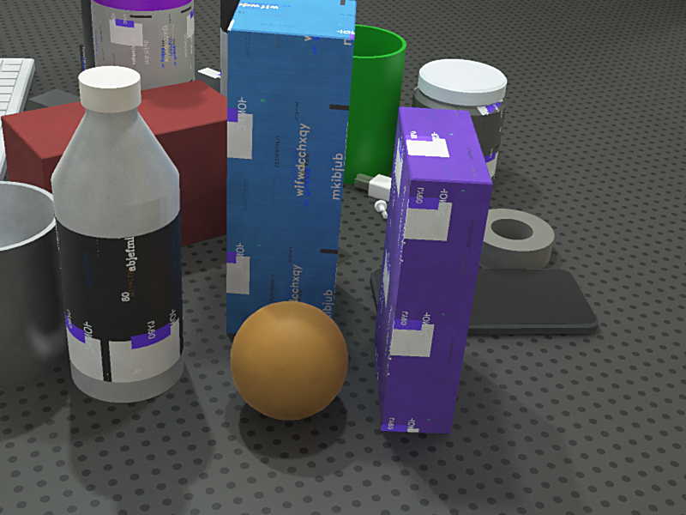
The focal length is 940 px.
From where the picture was taken, the box at x=285, y=151 is about 0.534 metres away.
The distance from the camera to the spot at x=587, y=98 is 1.002 metres.
In the real scene, the ball at x=289, y=360 and the bottle at x=119, y=245 are separated by 0.107 metres, point to point.
In camera coordinates, the ball at x=289, y=360 has a depth of 0.497 metres.
The distance of the spot at x=454, y=335 from the spot at x=188, y=317 is about 0.199 metres.
The distance from the camera to the bottle at x=119, y=245 comes out to 0.485 metres.
Checking the spot at x=625, y=46 against the spot at x=240, y=147, the farther from the camera turns out to be the spot at x=625, y=46.
